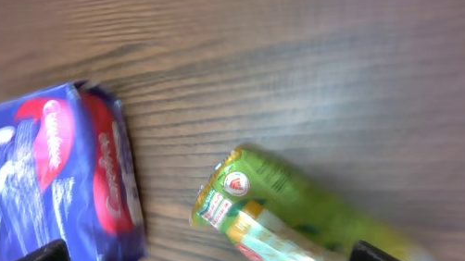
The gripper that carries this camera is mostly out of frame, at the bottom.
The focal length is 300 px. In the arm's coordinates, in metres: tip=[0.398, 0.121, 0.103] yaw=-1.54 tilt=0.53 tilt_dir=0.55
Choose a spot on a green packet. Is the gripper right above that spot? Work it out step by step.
Green packet: pixel (289, 223)
Spot straight below the gripper: (242, 216)
Error right in the picture ≈ 0.024 m
Error up in the picture ≈ -0.005 m
Picture right, in the arm's axes = (cos(yaw), sin(yaw)) = (cos(-1.54), sin(-1.54)) = (0.031, -1.000)
Picture up, in the arm's axes = (-sin(yaw), cos(yaw)) = (1.000, 0.031)
Move = error right × picture right + error up × picture up = 0.024 × (0.031, -1.000) + (-0.005) × (1.000, 0.031) = (-0.004, -0.024) m
New position = tip + move = (0.398, 0.121) + (-0.004, -0.024) = (0.394, 0.097) m
Distance to move = √((-0.004)² + (-0.024)²) = 0.024 m
Lined up (within 0.02 m)? 0.024 ≥ 0.02, so no
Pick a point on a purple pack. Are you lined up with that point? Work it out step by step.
Purple pack: pixel (44, 183)
Spot straight below the gripper: (242, 216)
Error right in the picture ≈ -0.120 m
Error up in the picture ≈ 0.013 m
Picture right, in the arm's axes = (cos(yaw), sin(yaw)) = (cos(-1.54), sin(-1.54)) = (0.031, -1.000)
Picture up, in the arm's axes = (-sin(yaw), cos(yaw)) = (1.000, 0.031)
Move = error right × picture right + error up × picture up = -0.120 × (0.031, -1.000) + 0.013 × (1.000, 0.031) = (0.009, 0.120) m
New position = tip + move = (0.398, 0.121) + (0.009, 0.120) = (0.407, 0.241) m
Distance to move = √(0.009² + 0.120²) = 0.120 m
Lined up (within 0.02 m)? 0.120 ≥ 0.02, so no
